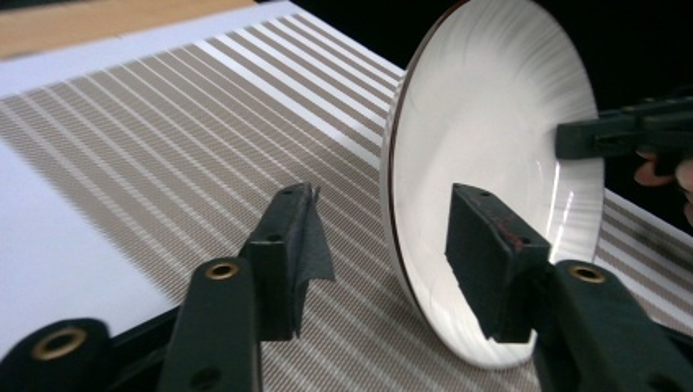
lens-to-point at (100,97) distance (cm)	23.0
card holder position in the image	not in view
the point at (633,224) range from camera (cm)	28.7
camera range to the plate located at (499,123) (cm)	20.8
